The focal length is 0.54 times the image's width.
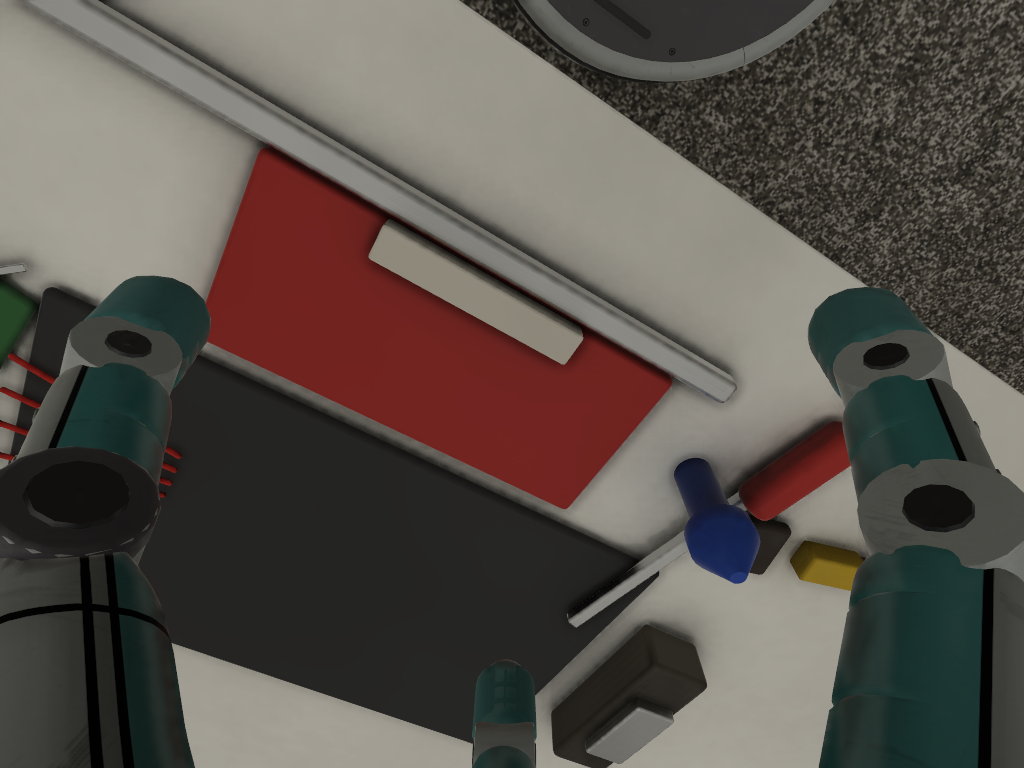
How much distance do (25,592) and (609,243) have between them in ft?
1.063

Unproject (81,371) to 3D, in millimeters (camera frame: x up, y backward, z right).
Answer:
(2, -73, -55)

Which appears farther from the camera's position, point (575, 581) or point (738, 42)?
point (738, 42)

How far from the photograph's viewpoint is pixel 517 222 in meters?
0.334

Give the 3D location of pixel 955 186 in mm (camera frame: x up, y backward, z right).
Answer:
(360, -1030, 807)

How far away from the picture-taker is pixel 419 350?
0.356 metres

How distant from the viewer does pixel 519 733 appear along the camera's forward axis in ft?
0.424

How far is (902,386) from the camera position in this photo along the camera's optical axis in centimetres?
7.4

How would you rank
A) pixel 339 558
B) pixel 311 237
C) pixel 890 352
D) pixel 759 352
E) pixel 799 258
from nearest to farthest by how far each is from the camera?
pixel 890 352 → pixel 311 237 → pixel 799 258 → pixel 759 352 → pixel 339 558

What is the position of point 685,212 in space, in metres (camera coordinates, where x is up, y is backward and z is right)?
(0.100, -0.331, 0.101)

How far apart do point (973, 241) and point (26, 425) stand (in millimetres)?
1430

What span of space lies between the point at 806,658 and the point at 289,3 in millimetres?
642

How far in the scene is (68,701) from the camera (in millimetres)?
45

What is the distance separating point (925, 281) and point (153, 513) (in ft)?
4.518

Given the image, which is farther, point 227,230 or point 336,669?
point 336,669

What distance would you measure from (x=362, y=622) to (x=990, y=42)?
1.261m

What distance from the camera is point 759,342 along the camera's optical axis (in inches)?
14.63

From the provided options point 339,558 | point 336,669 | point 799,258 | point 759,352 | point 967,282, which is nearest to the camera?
point 799,258

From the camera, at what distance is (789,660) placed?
0.532 meters

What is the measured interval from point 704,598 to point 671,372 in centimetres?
24.1

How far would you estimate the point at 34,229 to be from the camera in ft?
1.107

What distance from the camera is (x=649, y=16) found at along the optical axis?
702 mm

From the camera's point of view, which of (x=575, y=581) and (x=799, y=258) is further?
(x=575, y=581)
